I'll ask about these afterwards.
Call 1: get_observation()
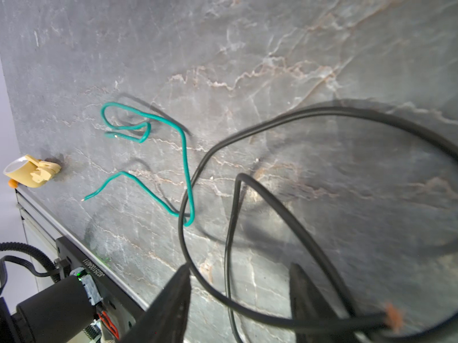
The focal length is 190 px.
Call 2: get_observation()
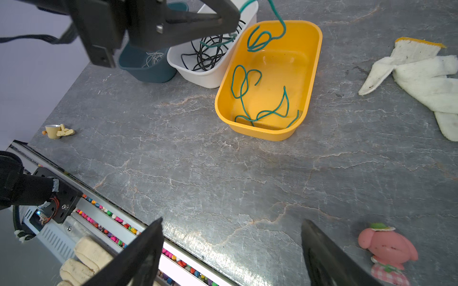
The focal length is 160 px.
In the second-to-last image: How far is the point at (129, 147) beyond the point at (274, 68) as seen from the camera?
7.9 cm
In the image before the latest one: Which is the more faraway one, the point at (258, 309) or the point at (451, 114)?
The point at (258, 309)
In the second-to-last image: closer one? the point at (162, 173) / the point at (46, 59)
The point at (162, 173)
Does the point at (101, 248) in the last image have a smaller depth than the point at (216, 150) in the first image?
No
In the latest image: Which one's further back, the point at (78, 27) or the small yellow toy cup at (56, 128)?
The small yellow toy cup at (56, 128)
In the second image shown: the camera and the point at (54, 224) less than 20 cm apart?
No
